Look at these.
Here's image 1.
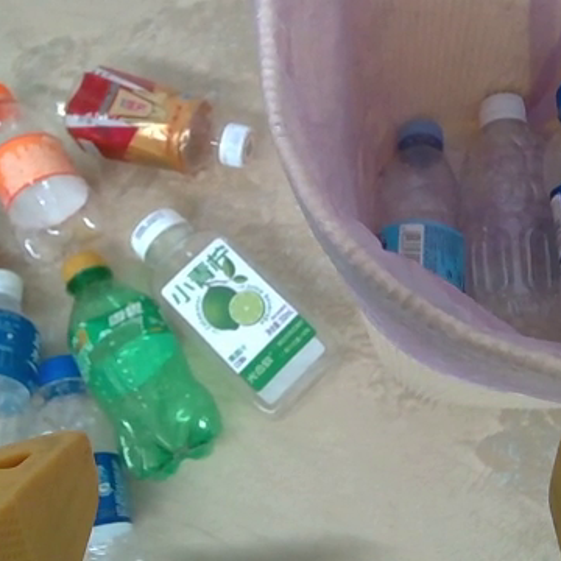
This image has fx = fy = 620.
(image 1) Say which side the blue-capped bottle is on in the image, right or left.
right
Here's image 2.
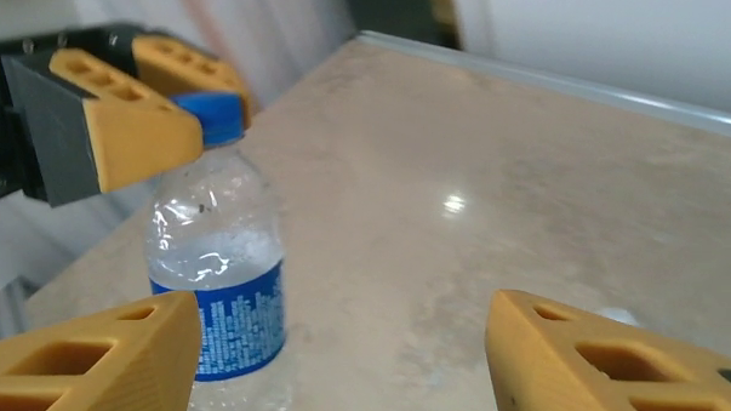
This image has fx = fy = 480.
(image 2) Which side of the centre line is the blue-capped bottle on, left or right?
left
